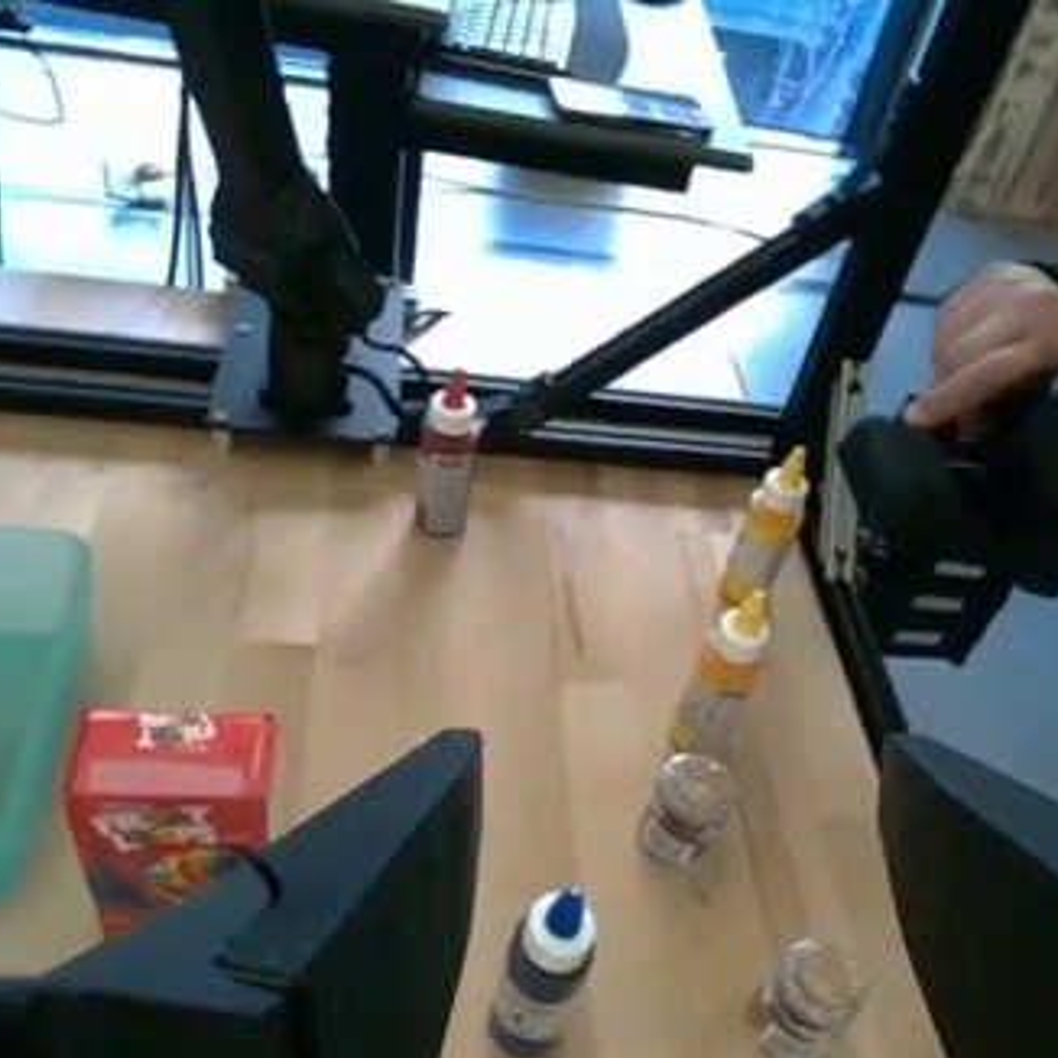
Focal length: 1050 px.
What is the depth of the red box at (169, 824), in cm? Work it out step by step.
Actual size: about 7.3 cm
Edge pixels: (69, 824), (267, 824)
Apparent size = 267 - 69 = 198 px
Distance from the camera = focal length * actual size / apparent size = 1050 * 7.3 / 198 = 38.7 cm
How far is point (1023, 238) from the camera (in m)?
3.552
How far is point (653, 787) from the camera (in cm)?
54.1
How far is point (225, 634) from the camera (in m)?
0.602
